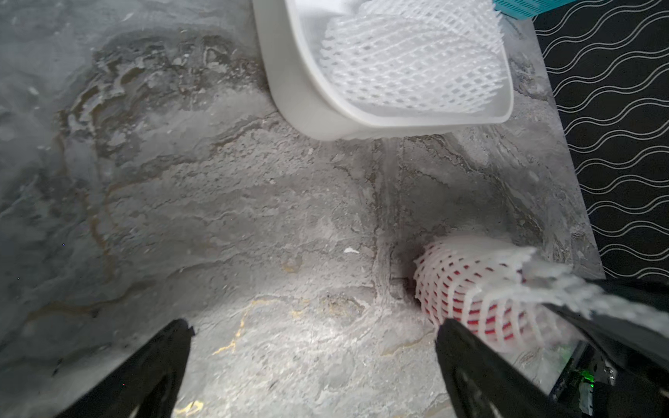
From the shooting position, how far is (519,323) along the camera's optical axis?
16.3 cm

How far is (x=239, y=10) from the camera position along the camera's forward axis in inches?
6.71

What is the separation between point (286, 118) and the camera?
6.84 inches

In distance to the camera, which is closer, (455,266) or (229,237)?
(229,237)

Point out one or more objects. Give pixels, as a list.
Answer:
- foam net (468, 288)

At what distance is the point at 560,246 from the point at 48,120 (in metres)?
0.607

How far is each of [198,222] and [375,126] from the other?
113 mm

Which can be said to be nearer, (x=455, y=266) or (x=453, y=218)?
(x=455, y=266)

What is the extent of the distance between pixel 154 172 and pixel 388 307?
0.190 m

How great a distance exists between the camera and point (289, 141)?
183 mm

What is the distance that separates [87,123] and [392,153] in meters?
0.219

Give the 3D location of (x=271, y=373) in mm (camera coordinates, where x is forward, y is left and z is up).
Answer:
(159, 39, -92)

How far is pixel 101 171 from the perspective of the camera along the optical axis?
0.392 feet

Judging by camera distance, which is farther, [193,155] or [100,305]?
[193,155]

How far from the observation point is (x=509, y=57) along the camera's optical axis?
1.450 ft

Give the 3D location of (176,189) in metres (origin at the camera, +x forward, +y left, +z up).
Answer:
(0.138, 0.089, 0.010)

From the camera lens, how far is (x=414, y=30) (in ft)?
0.578

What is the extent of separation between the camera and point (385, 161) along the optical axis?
238mm
